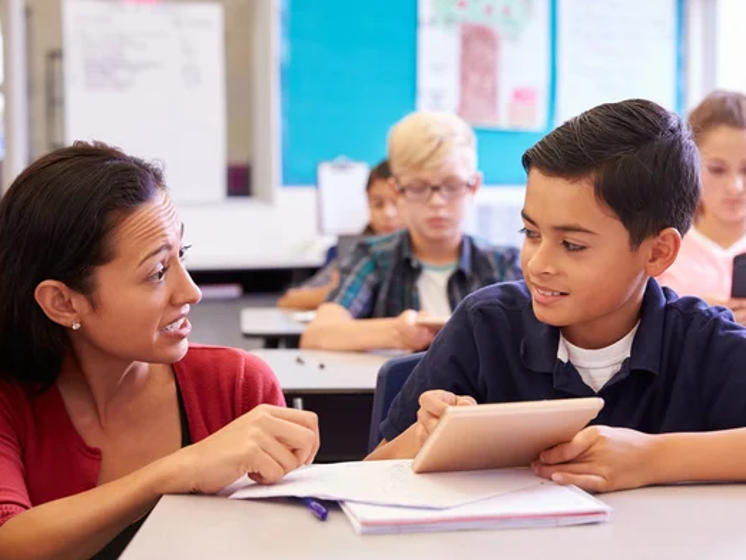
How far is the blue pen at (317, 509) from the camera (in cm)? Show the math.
Opposite edges: (304, 498), (326, 519)
True size across the line of sight ≈ 3.3 cm
Size in the image = √((326 - 304)² + (519 - 498)²) = 30 px
Focal length ≈ 1040 px
Depth = focal length × true size / size in the image = 1040 × 3.3 / 30 = 114.4 cm
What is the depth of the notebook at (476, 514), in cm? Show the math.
Opposite edges: (345, 514), (604, 502)
True size across the line of sight ≈ 26.7 cm
Size in the image = √((604 - 345)² + (514 - 502)²) = 259 px
Depth = focal length × true size / size in the image = 1040 × 26.7 / 259 = 107.2 cm
